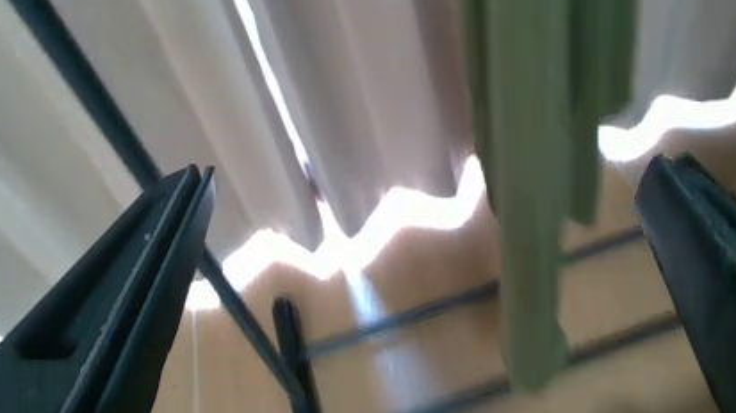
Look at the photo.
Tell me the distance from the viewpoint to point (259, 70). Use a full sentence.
The estimated depth of point (259, 70) from the camera is 27.6 inches.
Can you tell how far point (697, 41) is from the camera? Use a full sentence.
The distance from the camera to point (697, 41) is 32.6 inches.
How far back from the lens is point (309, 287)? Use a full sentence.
The camera is separated from point (309, 287) by 37.0 inches.
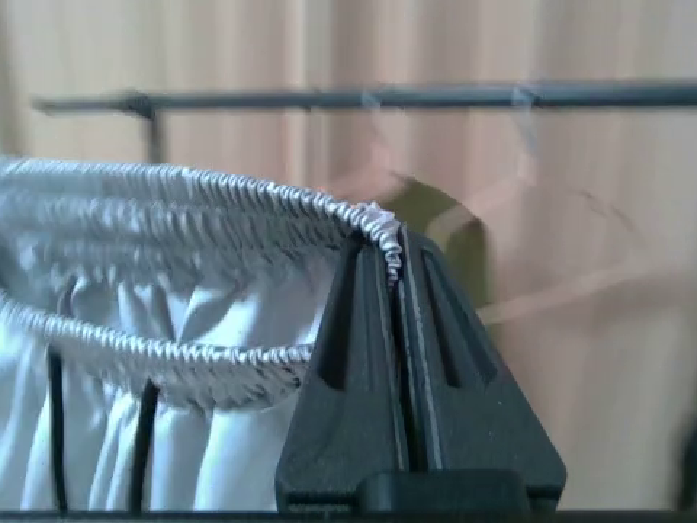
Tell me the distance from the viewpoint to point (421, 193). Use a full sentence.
The estimated depth of point (421, 193) from the camera is 24.1 inches.
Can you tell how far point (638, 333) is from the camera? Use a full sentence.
The distance from the camera to point (638, 333) is 24.5 inches.
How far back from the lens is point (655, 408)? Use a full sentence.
The camera is separated from point (655, 408) by 25.1 inches.
